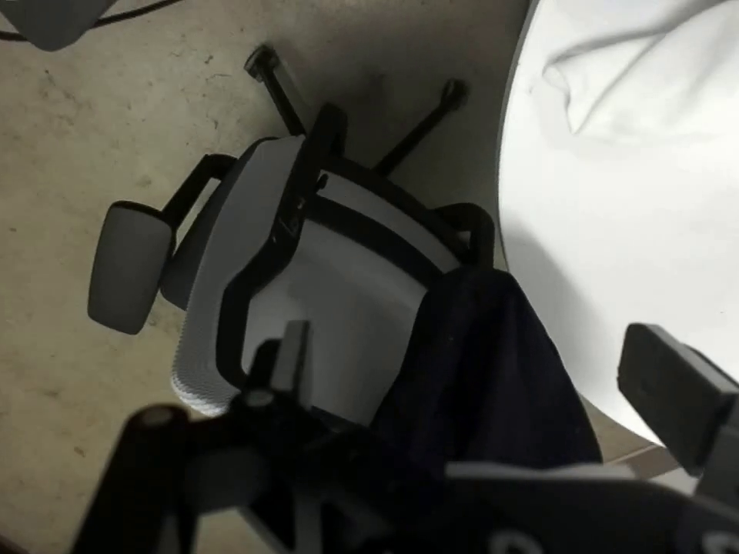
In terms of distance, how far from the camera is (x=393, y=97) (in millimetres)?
1321

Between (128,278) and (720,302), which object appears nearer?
(720,302)

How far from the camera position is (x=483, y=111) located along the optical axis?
132.9 centimetres

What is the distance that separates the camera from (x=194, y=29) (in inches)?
49.42

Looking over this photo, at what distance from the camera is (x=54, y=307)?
1.71 meters

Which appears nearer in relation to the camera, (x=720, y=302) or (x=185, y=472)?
(x=185, y=472)

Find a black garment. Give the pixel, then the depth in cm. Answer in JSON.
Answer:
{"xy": [488, 369], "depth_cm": 43.6}

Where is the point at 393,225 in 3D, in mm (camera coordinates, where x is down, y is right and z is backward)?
(-81, 38, -882)

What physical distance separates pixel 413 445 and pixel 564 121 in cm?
33.4

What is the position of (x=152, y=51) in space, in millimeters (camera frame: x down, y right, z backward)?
(-518, -498, -1287)

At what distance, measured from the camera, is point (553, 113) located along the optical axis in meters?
0.53

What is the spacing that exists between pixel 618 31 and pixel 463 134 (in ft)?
2.92

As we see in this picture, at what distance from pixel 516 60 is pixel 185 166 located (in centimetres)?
111.0

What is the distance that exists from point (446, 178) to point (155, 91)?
2.406 ft

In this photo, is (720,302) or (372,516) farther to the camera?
(720,302)

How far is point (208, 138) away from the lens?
4.586 feet

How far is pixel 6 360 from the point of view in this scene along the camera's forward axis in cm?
183.6

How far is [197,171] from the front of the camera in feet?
3.19
